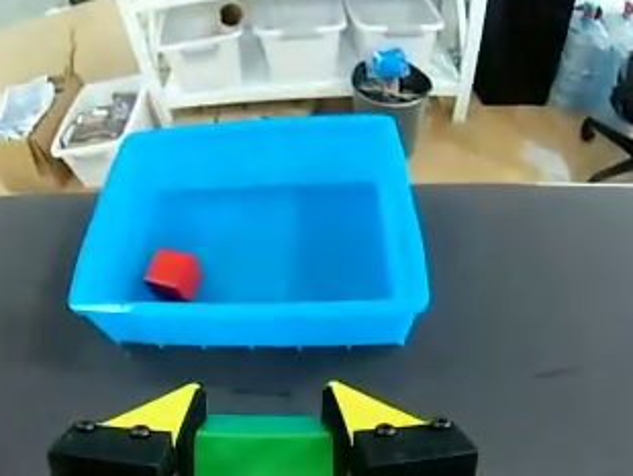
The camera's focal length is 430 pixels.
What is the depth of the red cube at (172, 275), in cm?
31.6
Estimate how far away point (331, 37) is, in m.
1.286
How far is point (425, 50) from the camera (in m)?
1.305
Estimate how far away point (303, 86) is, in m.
1.425
